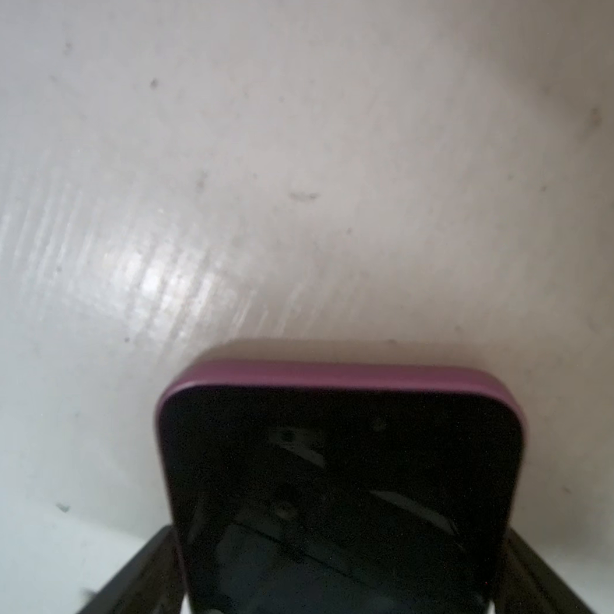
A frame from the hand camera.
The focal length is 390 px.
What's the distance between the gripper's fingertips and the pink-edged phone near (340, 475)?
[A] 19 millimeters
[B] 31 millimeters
B
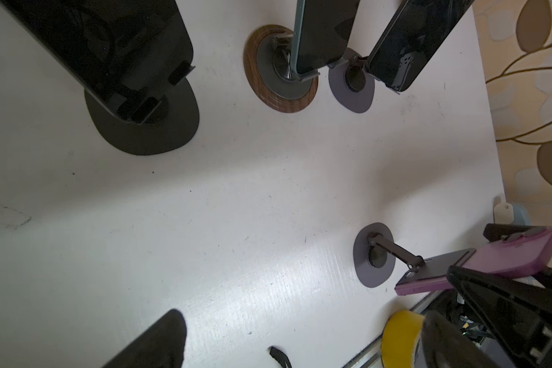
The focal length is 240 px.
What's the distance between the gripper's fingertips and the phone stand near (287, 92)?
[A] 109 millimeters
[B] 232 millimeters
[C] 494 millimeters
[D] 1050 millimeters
B
